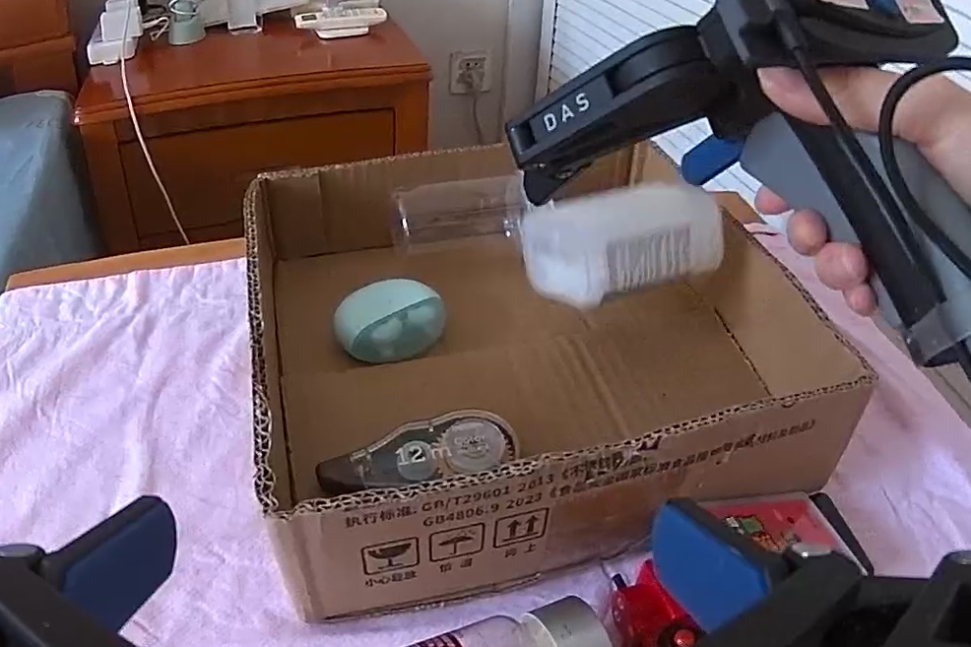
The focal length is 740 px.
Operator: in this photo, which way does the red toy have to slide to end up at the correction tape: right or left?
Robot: left
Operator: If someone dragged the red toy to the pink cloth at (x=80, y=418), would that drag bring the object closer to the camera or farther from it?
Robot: farther
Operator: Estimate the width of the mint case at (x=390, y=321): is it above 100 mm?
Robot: No.
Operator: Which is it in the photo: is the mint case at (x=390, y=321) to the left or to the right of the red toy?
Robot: left
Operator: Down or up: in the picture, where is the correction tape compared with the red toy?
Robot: up
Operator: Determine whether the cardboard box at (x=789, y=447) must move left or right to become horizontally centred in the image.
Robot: left
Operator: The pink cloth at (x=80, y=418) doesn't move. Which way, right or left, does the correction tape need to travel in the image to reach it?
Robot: left
